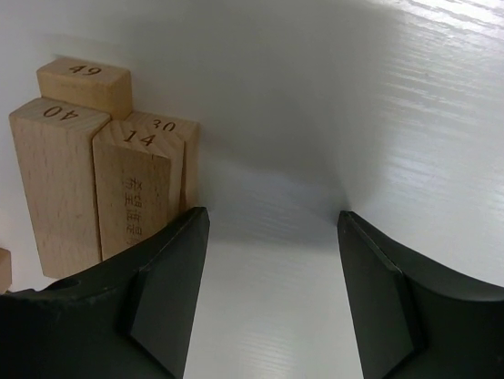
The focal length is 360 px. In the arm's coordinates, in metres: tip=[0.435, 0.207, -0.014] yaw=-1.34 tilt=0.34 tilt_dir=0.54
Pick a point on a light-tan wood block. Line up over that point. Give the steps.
Light-tan wood block: at (53, 132)
Going straight down, the gripper lands at: (270, 213)
Offset right in the picture ≈ -0.064 m
Offset up in the picture ≈ 0.048 m
Picture right, in the arm's axes = (cos(yaw), sin(yaw)) = (cos(-1.34), sin(-1.34)) = (0.229, -0.973)
Picture up, in the arm's axes = (-sin(yaw), cos(yaw)) = (0.973, 0.229)
Move = offset right × picture right + offset up × picture up = -0.064 × (0.229, -0.973) + 0.048 × (0.973, 0.229) = (0.032, 0.073) m
Target = tip + move = (0.435, 0.207) + (0.032, 0.073) = (0.467, 0.280) m
Length of the move = √(0.032² + 0.073²) = 0.080 m
Lined up already (within 0.02 m)? 0.080 ≥ 0.02, so no
